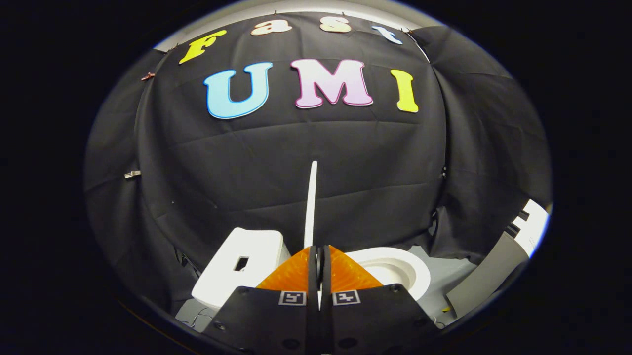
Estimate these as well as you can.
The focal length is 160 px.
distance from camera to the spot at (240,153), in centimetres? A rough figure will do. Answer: 62 centimetres from the camera.
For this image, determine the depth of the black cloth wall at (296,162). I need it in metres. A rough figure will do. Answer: Somewhere near 0.69 metres.
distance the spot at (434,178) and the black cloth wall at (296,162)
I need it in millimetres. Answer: I'd say 864 millimetres.
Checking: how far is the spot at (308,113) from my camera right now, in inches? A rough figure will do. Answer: The depth is 25 inches.
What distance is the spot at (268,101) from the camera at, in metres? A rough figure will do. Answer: It's roughly 0.58 metres from the lens.
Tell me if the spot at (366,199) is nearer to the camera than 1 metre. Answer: yes
